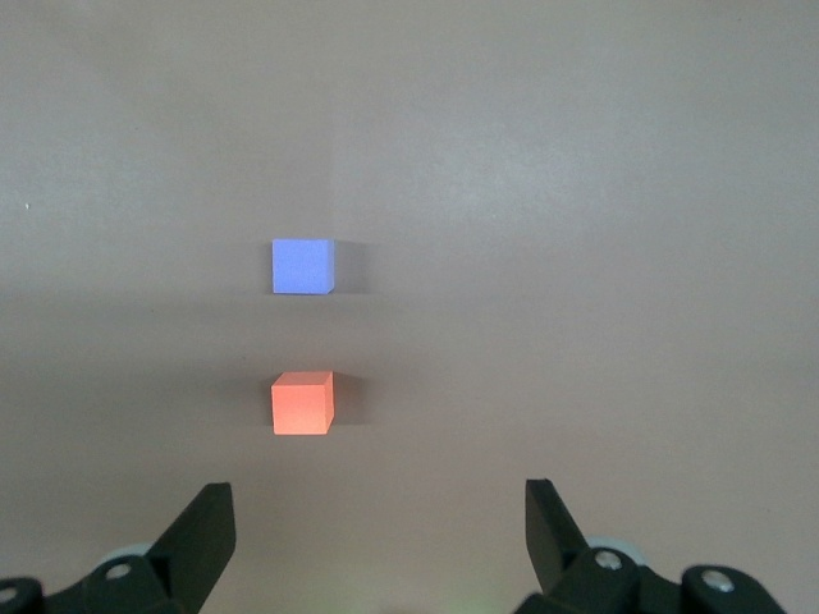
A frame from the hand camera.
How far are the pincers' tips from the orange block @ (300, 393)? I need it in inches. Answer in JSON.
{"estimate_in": 16.8}
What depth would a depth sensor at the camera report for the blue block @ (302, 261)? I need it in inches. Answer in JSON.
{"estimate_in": 21.6}
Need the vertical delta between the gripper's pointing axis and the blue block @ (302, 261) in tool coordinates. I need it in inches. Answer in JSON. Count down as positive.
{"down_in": -2.6}
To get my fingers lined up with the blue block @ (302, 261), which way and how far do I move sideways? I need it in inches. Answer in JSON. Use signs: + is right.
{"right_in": -4.2}
